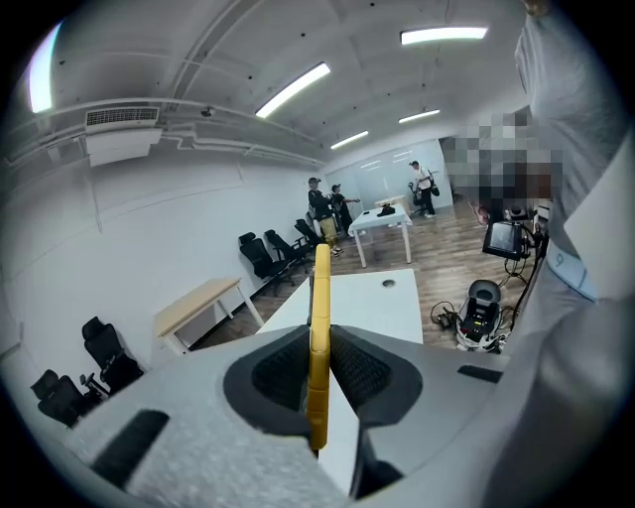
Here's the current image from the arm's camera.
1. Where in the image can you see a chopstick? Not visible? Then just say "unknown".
unknown
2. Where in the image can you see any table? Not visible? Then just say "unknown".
x=372, y=303
